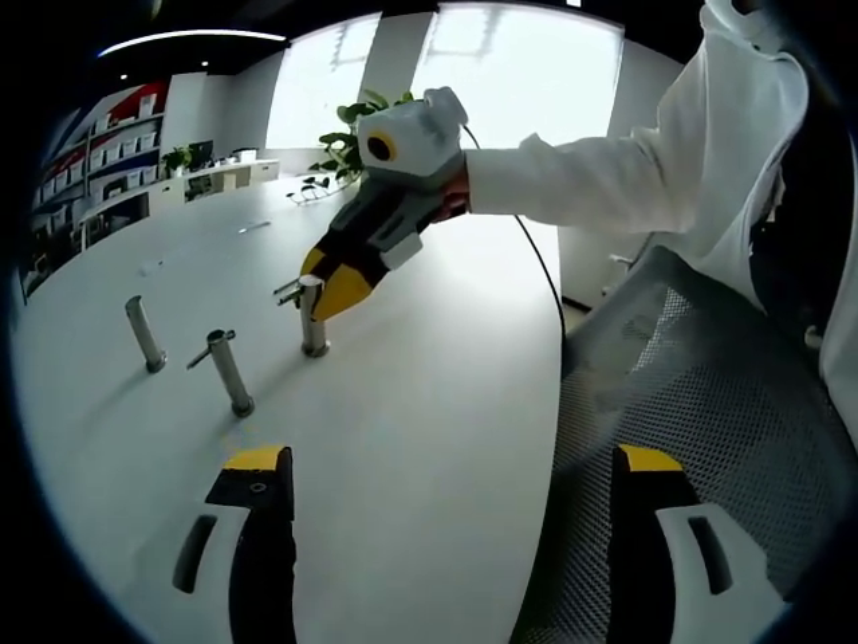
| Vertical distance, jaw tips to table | 5.2cm |
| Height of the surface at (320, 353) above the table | 0.0cm |
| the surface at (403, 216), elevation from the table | 11.2cm |
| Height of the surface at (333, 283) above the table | 6.5cm |
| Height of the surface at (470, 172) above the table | 15.3cm |
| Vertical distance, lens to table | 16.3cm |
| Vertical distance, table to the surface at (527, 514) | 0.0cm |
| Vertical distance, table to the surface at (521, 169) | 16.9cm |
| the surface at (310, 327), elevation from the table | 2.8cm |
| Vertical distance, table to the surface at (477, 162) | 16.4cm |
